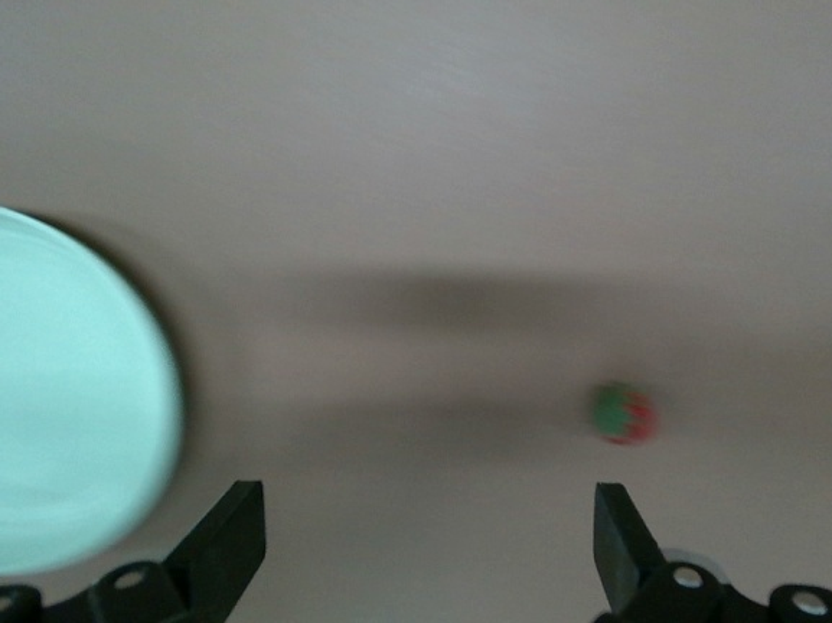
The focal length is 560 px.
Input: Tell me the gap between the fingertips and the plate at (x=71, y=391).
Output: 24.7 cm
